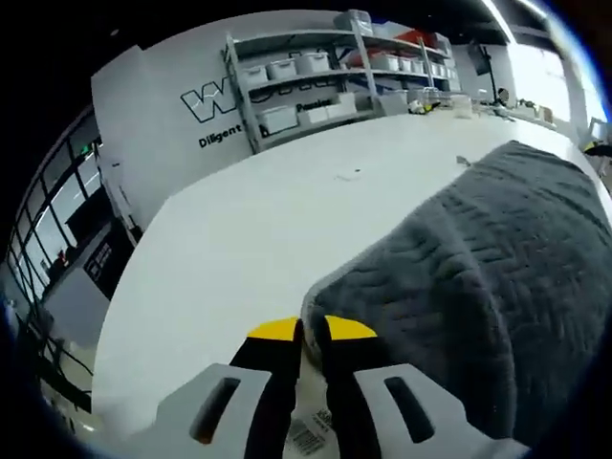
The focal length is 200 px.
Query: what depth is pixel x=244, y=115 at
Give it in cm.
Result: Somewhere near 202.6 cm.
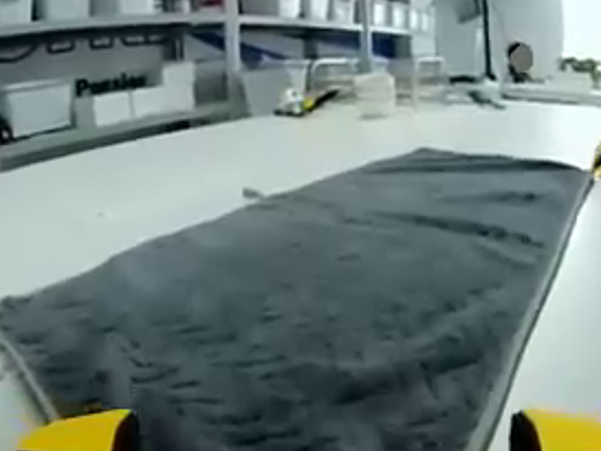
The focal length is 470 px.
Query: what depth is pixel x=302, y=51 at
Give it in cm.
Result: Somewhere near 409.5 cm.
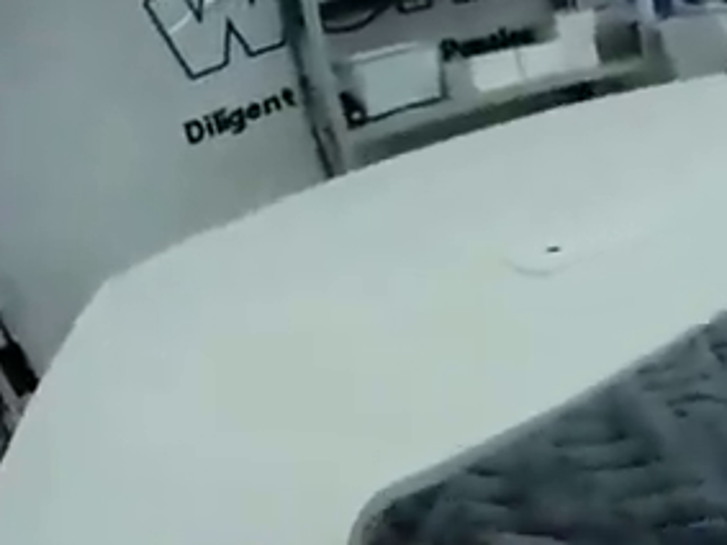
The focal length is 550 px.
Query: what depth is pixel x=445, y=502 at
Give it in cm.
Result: Somewhere near 14.2 cm.
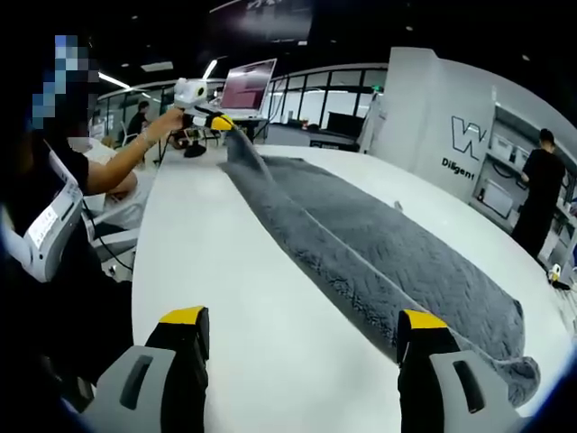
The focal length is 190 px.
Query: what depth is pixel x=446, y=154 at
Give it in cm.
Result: Somewhere near 184.2 cm.
